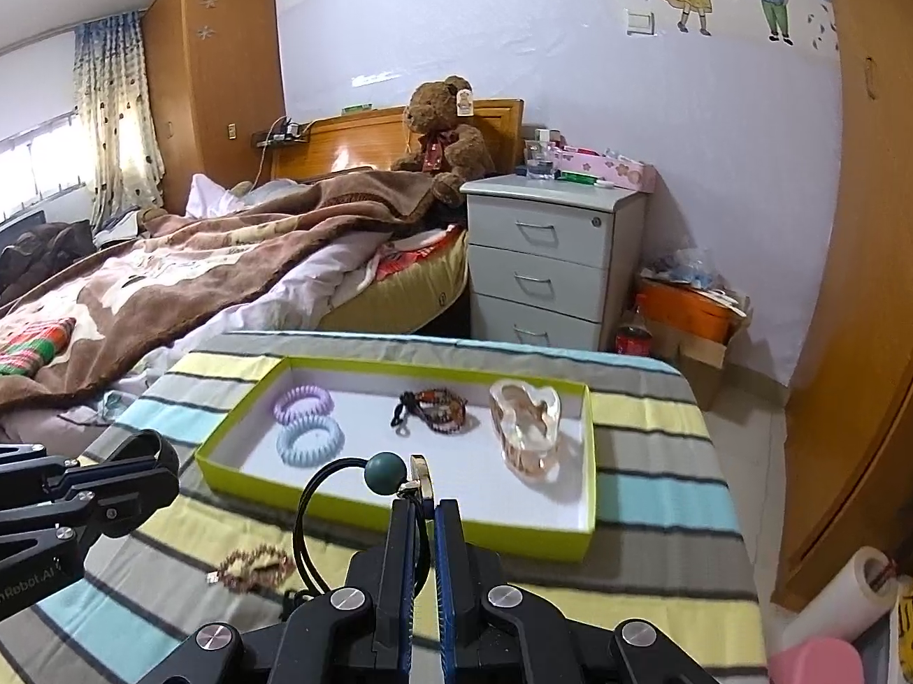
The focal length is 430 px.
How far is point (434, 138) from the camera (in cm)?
114.4
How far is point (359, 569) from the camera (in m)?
0.089
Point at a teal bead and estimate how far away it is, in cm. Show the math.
Location: (386, 471)
Opposite edges: (369, 488), (400, 457)
Span in pixels = √((400 − 369)² + (488 − 457)²) = 44 px
Actual span ≈ 1.3 cm
Distance = focal length × actual span ÷ span in pixels = 430 × 1.3 ÷ 44 = 12.7 cm
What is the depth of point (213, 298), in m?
0.803
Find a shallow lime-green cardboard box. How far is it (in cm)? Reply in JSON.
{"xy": [514, 540], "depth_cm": 23.6}
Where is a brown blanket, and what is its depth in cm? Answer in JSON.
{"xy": [133, 297], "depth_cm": 81.0}
